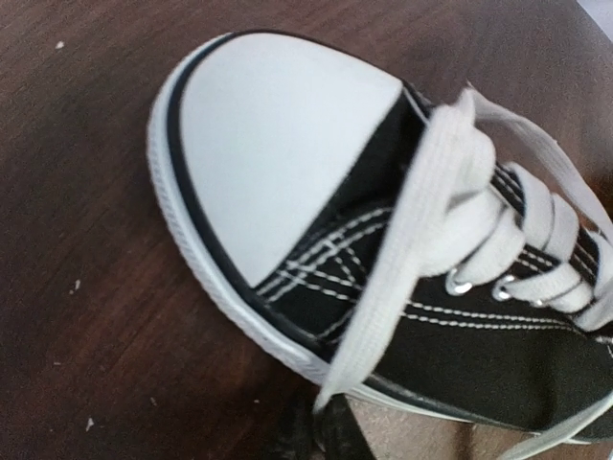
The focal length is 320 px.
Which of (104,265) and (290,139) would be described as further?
(104,265)

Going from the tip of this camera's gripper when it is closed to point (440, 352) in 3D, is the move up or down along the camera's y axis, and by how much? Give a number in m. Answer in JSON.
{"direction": "up", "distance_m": 0.023}

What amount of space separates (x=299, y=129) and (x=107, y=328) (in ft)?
0.28

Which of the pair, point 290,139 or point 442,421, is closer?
point 290,139

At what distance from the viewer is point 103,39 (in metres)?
0.10

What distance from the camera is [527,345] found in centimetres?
8.3

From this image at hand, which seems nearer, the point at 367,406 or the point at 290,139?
the point at 290,139

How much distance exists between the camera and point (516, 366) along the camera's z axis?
8.2 cm

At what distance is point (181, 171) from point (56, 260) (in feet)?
0.21

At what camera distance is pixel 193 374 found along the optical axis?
91mm

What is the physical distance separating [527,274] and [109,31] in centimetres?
18.7

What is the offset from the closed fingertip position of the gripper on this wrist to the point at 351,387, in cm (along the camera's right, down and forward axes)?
(0.9, -1.5, -1.6)

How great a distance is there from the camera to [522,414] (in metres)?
0.08

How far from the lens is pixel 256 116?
6.9cm

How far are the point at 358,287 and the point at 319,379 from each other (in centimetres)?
2.9

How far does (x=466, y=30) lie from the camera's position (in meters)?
0.16

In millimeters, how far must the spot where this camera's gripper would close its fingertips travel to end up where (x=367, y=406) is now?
20

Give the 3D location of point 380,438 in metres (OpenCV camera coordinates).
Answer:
(0.024, 0.072, 0.101)

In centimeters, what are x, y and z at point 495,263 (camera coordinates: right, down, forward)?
(4.5, 0.6, 7.1)

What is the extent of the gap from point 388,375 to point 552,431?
76 millimetres

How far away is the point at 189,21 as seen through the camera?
115 millimetres

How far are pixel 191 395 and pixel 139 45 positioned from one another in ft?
0.46

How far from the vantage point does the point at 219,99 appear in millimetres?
69

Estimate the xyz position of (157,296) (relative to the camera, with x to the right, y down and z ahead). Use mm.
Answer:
(-50, 18, 93)

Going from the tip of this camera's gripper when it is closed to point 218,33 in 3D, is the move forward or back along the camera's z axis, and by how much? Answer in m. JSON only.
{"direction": "forward", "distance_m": 0.024}
